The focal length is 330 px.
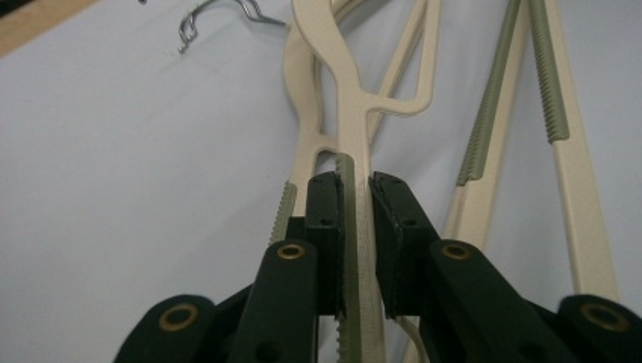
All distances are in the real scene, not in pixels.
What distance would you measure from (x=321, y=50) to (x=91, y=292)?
14.5 centimetres

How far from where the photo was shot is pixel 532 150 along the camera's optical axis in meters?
0.16

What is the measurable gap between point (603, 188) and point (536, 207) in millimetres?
32

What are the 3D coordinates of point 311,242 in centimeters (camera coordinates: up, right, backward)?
(-1.4, -0.2, -7.7)

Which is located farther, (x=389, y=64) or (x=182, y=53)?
(x=182, y=53)

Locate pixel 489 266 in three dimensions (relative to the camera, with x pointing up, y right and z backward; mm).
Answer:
(-17, 34, -66)

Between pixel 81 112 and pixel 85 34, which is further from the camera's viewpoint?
pixel 85 34

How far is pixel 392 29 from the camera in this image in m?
0.20

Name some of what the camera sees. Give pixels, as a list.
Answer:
- cream hanger (352,97)

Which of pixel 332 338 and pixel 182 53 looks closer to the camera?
pixel 332 338

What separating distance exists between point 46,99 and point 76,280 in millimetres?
129

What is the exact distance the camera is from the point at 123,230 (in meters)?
0.16

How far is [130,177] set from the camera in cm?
17.2

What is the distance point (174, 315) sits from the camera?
2.28 inches

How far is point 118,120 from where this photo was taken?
0.629ft

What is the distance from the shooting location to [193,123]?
0.18 m

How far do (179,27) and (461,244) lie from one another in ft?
0.76

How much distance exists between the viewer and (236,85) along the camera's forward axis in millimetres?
195
